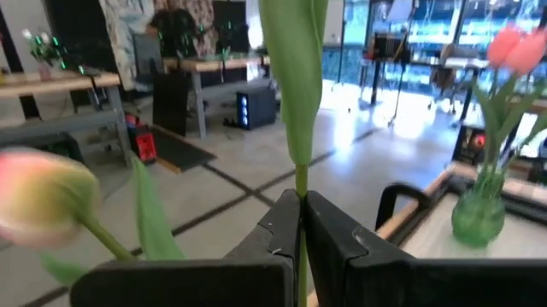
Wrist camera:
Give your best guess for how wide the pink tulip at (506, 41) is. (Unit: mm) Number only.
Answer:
25
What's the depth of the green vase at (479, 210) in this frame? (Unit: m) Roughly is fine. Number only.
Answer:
0.45
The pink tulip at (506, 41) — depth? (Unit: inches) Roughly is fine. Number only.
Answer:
13
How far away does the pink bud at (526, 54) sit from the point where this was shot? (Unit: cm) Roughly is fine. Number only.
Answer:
32
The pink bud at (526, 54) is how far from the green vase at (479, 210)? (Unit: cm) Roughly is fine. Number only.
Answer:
25
